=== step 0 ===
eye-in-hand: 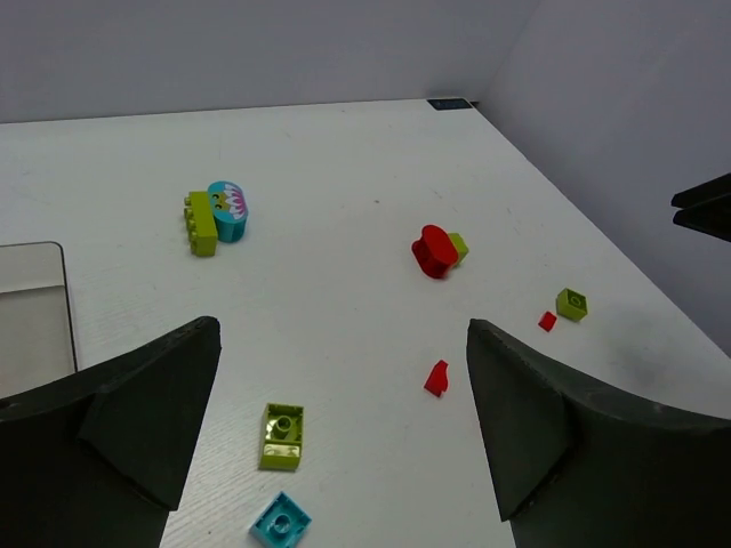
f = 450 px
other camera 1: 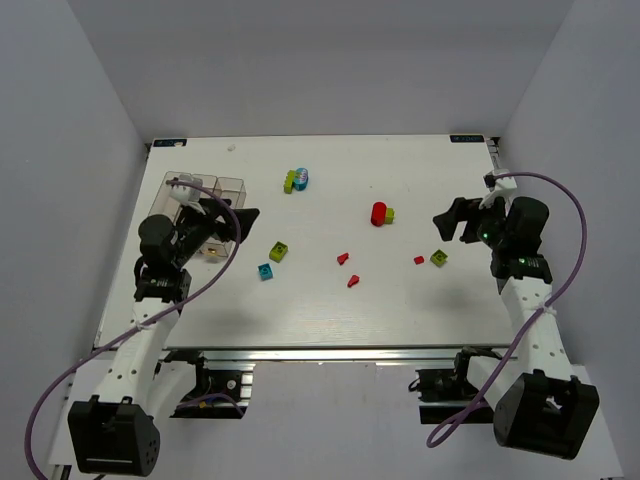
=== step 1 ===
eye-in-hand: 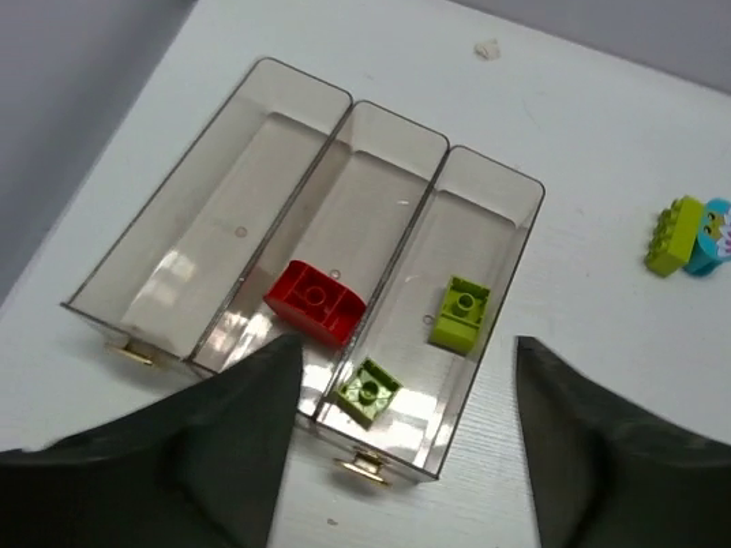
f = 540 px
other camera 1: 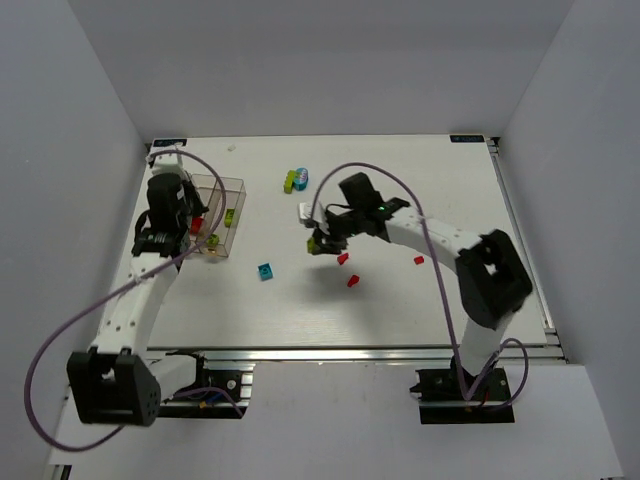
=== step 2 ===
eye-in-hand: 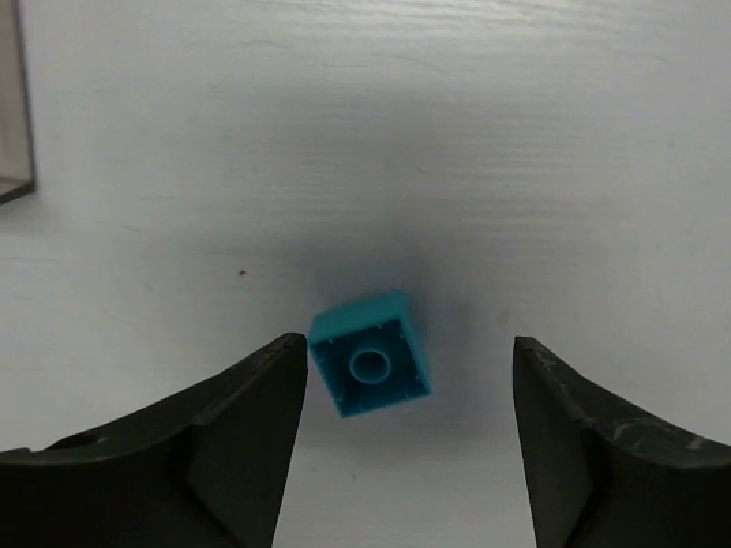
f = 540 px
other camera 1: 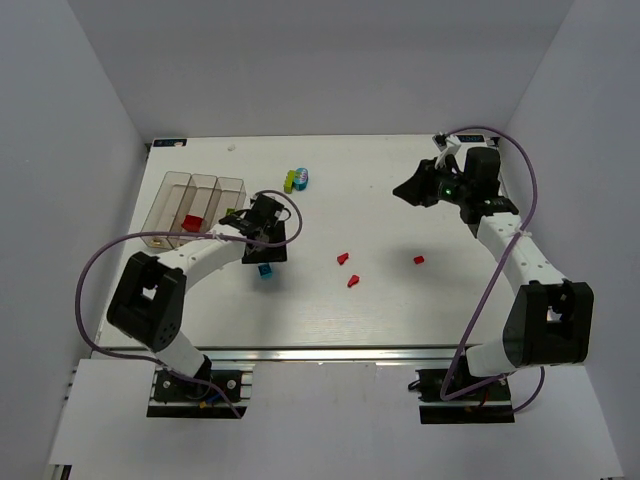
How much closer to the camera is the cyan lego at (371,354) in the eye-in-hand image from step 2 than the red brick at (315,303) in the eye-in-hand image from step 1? 0.183 metres
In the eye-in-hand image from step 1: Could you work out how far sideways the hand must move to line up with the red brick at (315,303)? left by 0.070 metres
